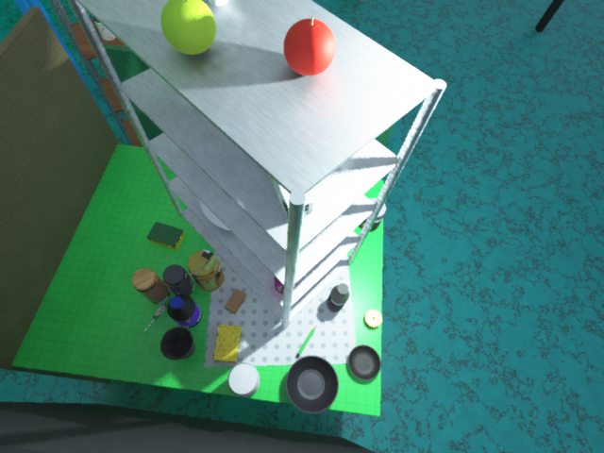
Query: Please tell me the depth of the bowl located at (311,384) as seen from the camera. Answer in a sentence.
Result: That's 3.0 ft.
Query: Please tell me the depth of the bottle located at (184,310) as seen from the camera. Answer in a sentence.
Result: That's 2.9 ft.
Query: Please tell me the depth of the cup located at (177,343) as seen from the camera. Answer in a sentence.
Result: That's 3.1 ft.
